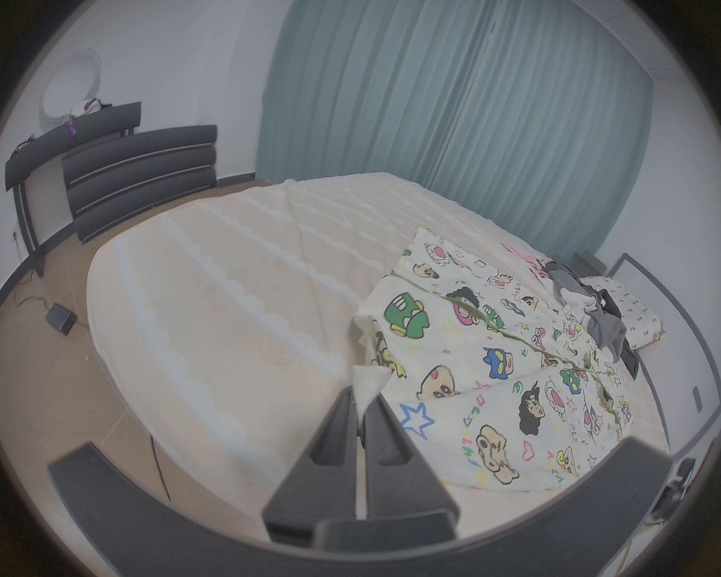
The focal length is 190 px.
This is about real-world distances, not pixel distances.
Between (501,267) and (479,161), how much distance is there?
1185mm

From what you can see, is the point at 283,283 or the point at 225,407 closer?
the point at 225,407

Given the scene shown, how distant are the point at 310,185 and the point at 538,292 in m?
0.697

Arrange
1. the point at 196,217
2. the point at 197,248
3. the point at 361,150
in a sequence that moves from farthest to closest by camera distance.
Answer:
the point at 361,150
the point at 196,217
the point at 197,248

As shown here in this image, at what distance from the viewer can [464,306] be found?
0.731ft

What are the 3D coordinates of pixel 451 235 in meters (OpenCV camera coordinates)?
(0.251, -0.143, 0.493)

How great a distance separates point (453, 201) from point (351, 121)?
3.305ft

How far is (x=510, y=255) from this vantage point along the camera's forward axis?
587 millimetres

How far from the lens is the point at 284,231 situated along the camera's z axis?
0.264m

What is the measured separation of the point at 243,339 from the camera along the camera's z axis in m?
0.131

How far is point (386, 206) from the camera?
520 millimetres

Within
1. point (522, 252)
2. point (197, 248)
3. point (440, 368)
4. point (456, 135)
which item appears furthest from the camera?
point (456, 135)

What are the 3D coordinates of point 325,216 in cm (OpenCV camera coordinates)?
(-6.3, -13.2, 34.6)

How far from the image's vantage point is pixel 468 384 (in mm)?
151

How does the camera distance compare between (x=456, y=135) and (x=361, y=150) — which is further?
(x=361, y=150)

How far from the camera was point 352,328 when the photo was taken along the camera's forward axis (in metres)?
0.170

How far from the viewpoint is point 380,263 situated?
27.0 cm

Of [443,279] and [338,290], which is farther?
[443,279]

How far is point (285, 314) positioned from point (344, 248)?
145mm

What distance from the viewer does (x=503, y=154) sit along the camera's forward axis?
101.5cm

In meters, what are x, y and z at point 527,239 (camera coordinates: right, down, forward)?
(1.389, -0.400, 1.273)

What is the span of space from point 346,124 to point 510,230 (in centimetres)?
156.0

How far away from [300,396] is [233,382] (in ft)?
0.150
